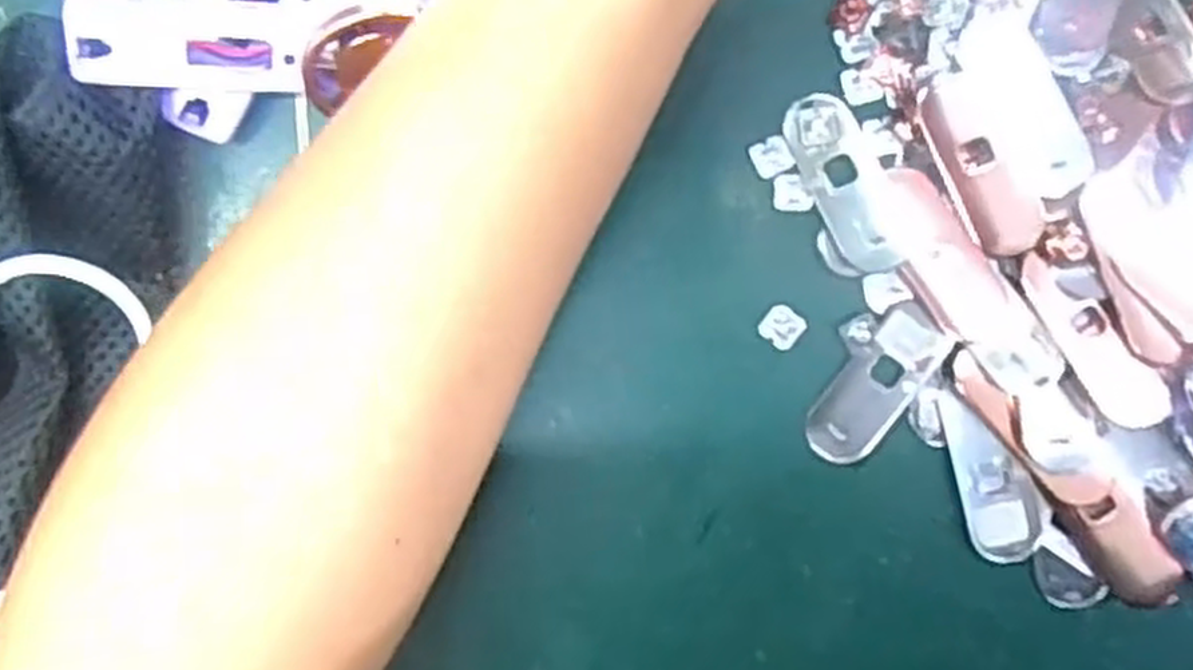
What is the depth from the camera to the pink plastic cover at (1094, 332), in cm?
26.5
